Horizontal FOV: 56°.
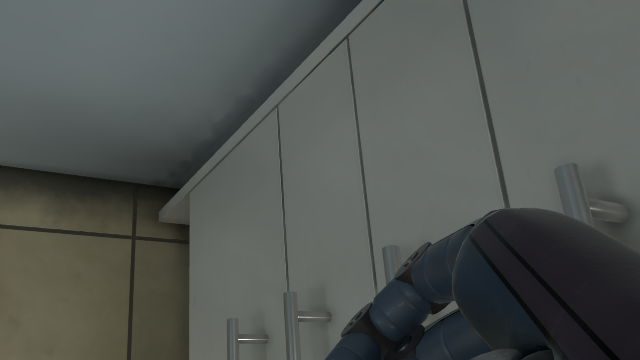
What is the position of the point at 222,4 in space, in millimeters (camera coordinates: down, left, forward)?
(-180, 100, 621)

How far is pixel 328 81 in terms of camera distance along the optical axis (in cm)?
59.2

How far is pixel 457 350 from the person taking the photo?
0.134m

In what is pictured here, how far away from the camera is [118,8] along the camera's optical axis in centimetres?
61.4

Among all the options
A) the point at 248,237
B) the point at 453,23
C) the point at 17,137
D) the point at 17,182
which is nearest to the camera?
the point at 453,23

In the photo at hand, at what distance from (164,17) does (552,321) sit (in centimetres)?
61.8

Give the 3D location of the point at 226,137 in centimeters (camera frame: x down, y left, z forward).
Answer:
(-6.3, 13.9, 89.9)

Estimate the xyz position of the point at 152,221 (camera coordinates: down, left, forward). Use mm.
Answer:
(70, 282, 1020)

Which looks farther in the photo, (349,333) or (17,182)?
(17,182)

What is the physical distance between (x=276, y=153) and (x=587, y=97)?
386 mm

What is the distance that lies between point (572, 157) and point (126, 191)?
2.693 feet

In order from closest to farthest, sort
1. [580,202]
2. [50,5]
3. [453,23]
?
[580,202] → [453,23] → [50,5]

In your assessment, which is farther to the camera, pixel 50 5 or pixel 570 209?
pixel 50 5

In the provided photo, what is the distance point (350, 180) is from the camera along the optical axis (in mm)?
535

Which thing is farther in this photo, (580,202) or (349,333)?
(580,202)

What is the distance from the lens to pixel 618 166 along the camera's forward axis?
12.49 inches

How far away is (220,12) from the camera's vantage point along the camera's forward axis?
0.633 m

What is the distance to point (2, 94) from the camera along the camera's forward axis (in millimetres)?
744

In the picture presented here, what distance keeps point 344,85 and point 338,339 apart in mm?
230

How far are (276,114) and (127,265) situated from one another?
0.442 meters

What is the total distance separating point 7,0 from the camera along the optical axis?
591 millimetres

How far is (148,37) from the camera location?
26.07 inches

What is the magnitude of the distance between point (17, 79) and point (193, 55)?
214mm
